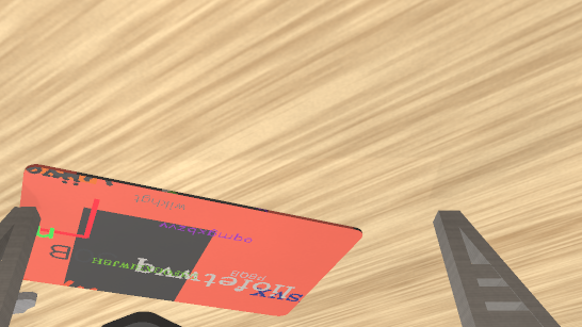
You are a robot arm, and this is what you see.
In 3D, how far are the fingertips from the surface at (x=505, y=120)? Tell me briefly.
6 centimetres, roughly.
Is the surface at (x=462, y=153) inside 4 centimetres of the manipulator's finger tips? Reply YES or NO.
NO.
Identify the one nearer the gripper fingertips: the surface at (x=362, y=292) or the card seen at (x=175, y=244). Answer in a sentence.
The card seen at (x=175, y=244) is closer.
